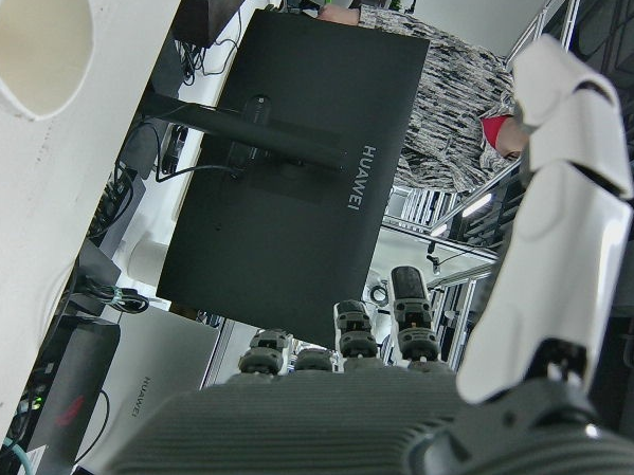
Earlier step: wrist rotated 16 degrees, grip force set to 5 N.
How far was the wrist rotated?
16 degrees
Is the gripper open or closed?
The robotic hand is open, with its fingers extended.
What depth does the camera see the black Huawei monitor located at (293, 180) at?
about 30.6 in
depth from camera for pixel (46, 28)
about 11.4 in
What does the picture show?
A robotic hand is in front of the back of a black monitor on a cluttered desk, with a person in a patterned black-and-white top behind it.
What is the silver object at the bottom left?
It looks like a silver Huawei laptop.
